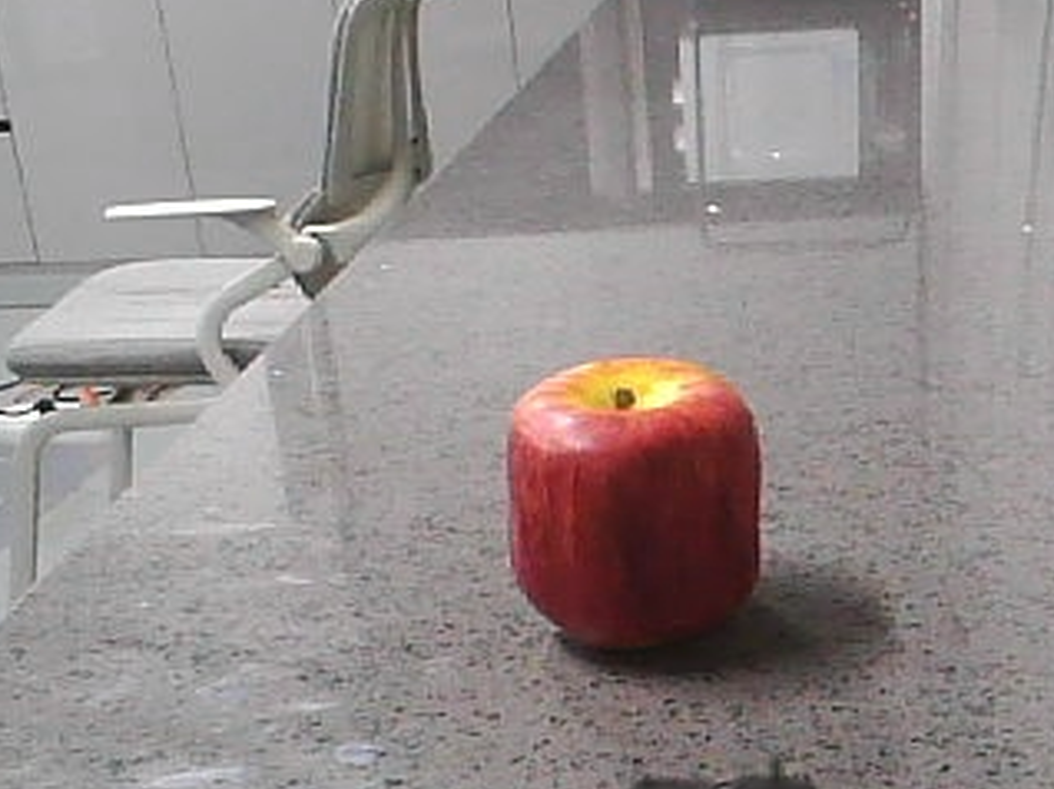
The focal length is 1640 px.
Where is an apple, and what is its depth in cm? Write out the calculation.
Position in the image: (634, 455)
Edge pixels: (512, 503), (757, 503)
Apparent size = 757 - 512 = 245 px
Actual size ≈ 5.9 cm
Depth = focal length × actual size / apparent size = 1640 × 5.9 / 245 = 39.5 cm
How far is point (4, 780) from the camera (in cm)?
37.1
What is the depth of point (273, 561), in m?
0.479
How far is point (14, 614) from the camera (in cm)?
45.3
